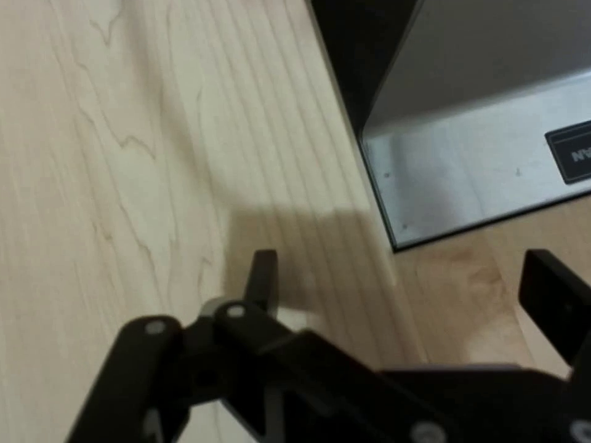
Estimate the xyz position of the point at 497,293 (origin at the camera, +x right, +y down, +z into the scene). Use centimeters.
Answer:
(10.4, 3.7, 22.6)

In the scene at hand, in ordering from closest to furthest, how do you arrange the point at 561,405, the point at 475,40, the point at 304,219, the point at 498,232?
1. the point at 561,405
2. the point at 304,219
3. the point at 475,40
4. the point at 498,232

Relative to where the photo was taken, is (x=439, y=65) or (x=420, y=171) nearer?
(x=439, y=65)

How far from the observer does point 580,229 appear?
0.758ft

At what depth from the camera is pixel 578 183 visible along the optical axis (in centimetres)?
23.5

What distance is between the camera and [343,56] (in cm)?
24.4

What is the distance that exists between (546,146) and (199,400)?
220 mm

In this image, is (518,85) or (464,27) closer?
(464,27)

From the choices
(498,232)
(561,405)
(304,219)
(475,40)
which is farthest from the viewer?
(498,232)

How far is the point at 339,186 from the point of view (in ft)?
0.593

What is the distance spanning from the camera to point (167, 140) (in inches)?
7.48

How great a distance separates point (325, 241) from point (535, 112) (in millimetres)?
154

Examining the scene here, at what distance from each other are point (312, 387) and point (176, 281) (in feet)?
0.344

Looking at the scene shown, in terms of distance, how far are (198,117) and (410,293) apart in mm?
134

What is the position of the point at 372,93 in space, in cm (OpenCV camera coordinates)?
(3.9, -6.4, 22.4)

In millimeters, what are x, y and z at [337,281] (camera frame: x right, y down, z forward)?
(16, 23, 172)

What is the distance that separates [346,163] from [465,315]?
4.16 inches

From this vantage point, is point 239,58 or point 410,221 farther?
point 410,221

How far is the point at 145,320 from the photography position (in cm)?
10.8

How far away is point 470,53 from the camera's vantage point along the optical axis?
212 millimetres

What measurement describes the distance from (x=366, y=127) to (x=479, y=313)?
113 mm

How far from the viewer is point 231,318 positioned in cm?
11.1

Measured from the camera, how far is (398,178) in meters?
0.240
